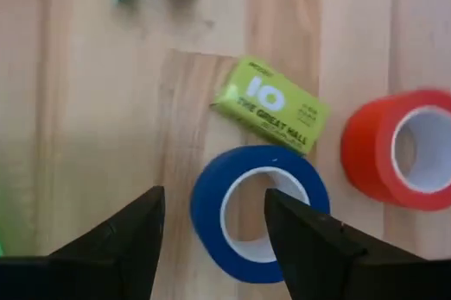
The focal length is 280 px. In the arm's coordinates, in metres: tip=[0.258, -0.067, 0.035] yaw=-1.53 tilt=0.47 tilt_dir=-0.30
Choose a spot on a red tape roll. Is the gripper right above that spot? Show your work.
Red tape roll: pixel (426, 190)
Going straight down, the gripper lands at: (210, 198)
Offset right in the image ≈ 0.106 m
Offset up in the image ≈ 0.003 m
Image right, in the arm's axes = (cos(yaw), sin(yaw)) = (cos(-1.53), sin(-1.53)) = (0.041, -0.999)
Image up, in the arm's axes = (-sin(yaw), cos(yaw)) = (0.999, 0.041)
Move = offset right × image right + offset up × image up = 0.106 × (0.041, -0.999) + 0.003 × (0.999, 0.041) = (0.007, -0.106) m
Goal = tip + move = (0.258, -0.067) + (0.007, -0.106) = (0.265, -0.173) m
Distance to move = √(0.007² + (-0.106)²) = 0.106 m
Lined up (within 0.02 m)? 0.106 ≥ 0.02, so no
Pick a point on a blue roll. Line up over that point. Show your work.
Blue roll: pixel (244, 257)
Going straight down, the gripper lands at: (210, 198)
Offset right in the image ≈ 0.014 m
Offset up in the image ≈ -0.025 m
Image right, in the arm's axes = (cos(yaw), sin(yaw)) = (cos(-1.53), sin(-1.53)) = (0.041, -0.999)
Image up, in the arm's axes = (-sin(yaw), cos(yaw)) = (0.999, 0.041)
Move = offset right × image right + offset up × image up = 0.014 × (0.041, -0.999) + (-0.025) × (0.999, 0.041) = (-0.024, -0.015) m
Goal = tip + move = (0.258, -0.067) + (-0.024, -0.015) = (0.234, -0.082) m
Distance to move = √((-0.024)² + (-0.015)²) = 0.028 m
Lined up before moving (within 0.02 m)? 0.028 ≥ 0.02, so no
